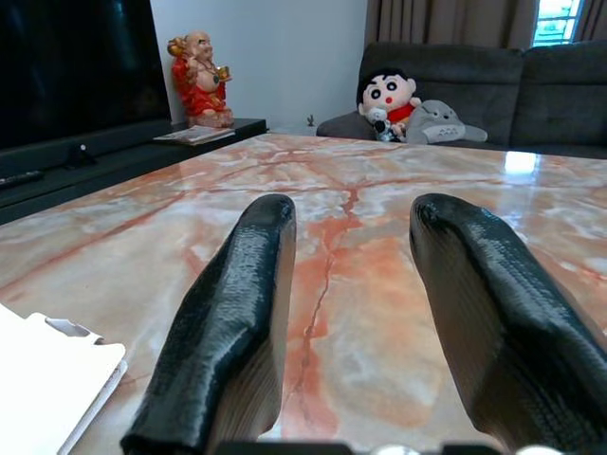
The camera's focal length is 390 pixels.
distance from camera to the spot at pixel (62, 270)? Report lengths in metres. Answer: 0.350 meters
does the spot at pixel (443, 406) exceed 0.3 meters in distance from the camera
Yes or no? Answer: no
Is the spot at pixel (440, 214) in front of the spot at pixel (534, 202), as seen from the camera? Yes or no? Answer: yes
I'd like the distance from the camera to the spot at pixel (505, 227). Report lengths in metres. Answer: 0.072 meters
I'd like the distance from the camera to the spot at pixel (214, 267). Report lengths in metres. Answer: 0.065 meters
